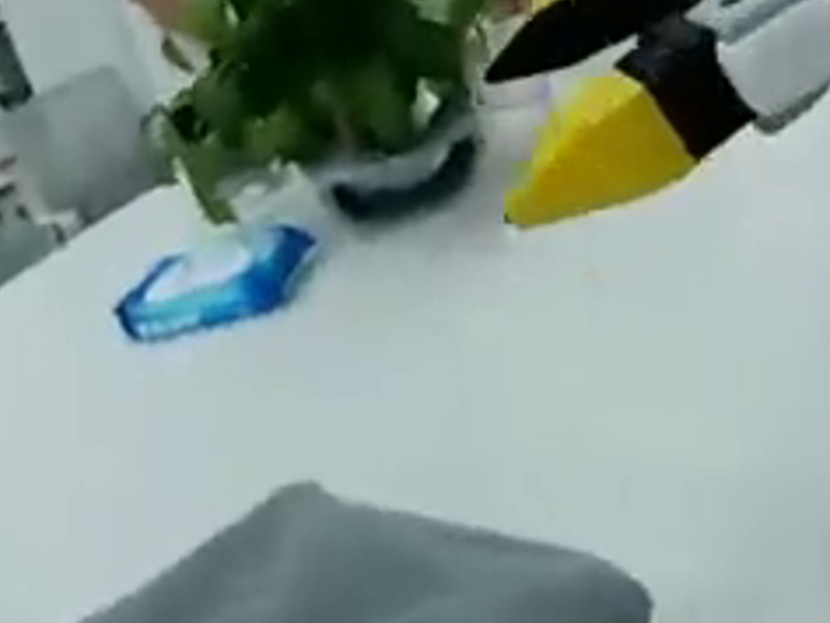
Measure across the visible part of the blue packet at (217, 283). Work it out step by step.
Actual size ≈ 18.2 cm
Endpoints: (121, 319), (312, 249)
Size in the image = √((312 − 121)² + (319 − 249)²) = 203 px
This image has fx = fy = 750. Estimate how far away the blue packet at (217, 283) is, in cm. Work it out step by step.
Distance from the camera = focal length × actual size / size in the image = 750 × 18.2 / 203 = 67.2 cm
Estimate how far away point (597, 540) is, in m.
0.298
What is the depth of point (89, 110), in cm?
227.8
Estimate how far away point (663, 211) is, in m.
0.531
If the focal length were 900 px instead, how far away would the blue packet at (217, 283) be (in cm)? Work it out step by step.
Distance from the camera = focal length × actual size / size in the image = 900 × 18.2 / 203 = 80.7 cm
